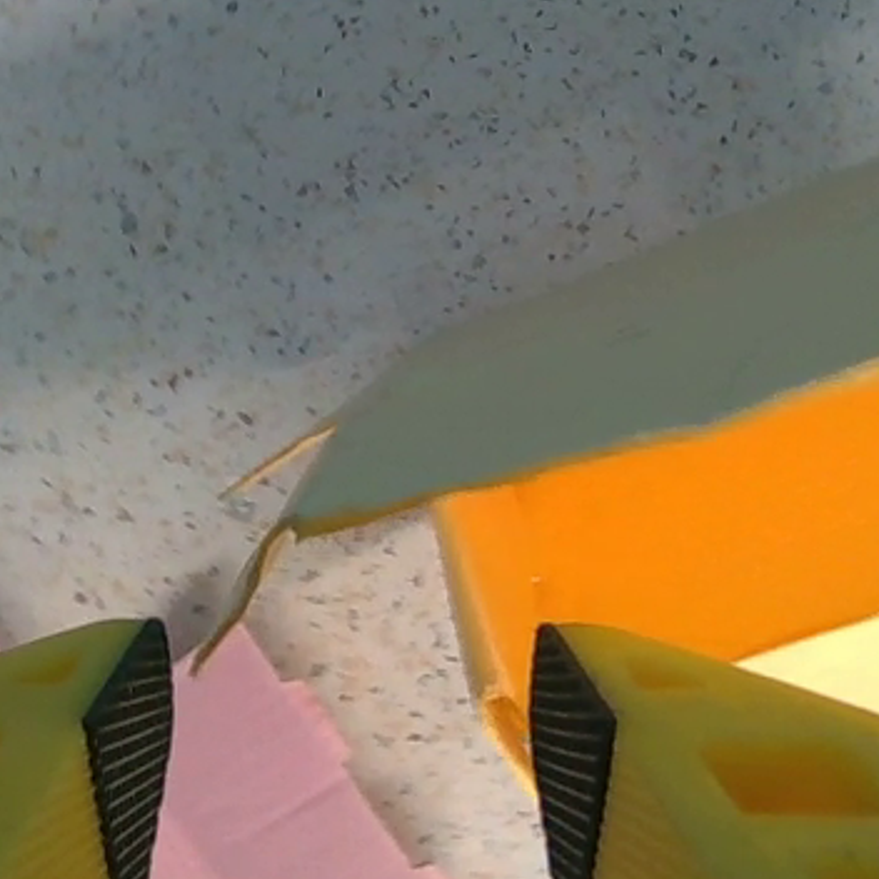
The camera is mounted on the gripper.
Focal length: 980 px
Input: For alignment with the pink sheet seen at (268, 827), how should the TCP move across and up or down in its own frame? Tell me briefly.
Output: It's 1.7cm left and 11.4cm down in the gripper's frame.
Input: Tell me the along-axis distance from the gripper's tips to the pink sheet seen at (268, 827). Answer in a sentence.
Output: The gripper's remaining advance to be level with the pink sheet seen at (268, 827) is 6.4cm.
